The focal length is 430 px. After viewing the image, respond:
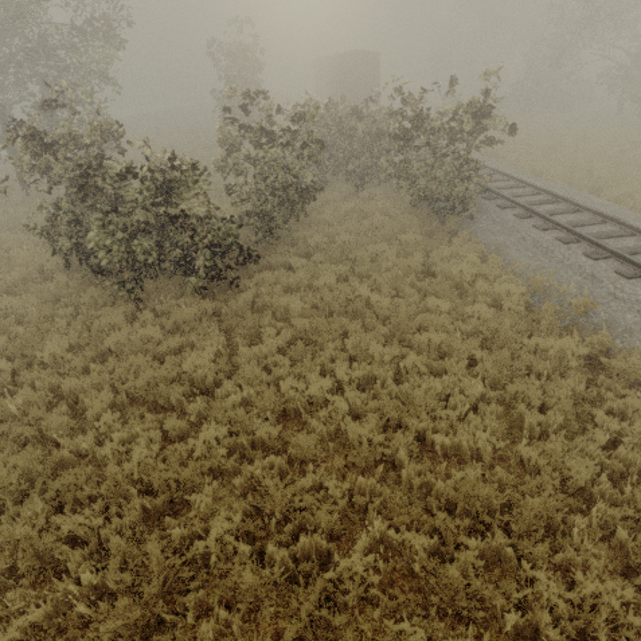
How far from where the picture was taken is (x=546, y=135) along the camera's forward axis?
25.2 metres

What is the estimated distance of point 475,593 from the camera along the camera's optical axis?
432 centimetres

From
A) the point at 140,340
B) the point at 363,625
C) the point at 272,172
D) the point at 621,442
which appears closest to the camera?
the point at 363,625

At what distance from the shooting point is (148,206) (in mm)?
8507

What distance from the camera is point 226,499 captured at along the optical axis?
5.91m

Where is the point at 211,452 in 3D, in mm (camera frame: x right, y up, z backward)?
(-1567, -1891, -6342)

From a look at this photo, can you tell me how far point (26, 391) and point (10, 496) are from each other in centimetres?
198

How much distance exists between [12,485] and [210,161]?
22123mm

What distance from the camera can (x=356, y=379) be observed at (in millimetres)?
7455

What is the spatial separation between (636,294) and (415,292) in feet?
14.3

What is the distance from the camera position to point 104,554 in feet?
16.2

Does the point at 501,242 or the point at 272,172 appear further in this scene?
the point at 272,172

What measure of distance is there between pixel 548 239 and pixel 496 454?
725 cm

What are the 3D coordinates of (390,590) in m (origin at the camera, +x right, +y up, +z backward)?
(0.74, -2.83, -4.60)

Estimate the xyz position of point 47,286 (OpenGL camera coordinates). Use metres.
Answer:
(-7.18, 0.91, -11.52)

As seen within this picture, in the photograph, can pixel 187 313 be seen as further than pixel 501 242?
No

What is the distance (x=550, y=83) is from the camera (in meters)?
33.5

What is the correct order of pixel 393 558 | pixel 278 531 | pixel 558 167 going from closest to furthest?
pixel 393 558 < pixel 278 531 < pixel 558 167

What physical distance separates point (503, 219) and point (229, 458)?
10476mm

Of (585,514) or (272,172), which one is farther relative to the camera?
(272,172)

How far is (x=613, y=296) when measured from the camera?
858 centimetres
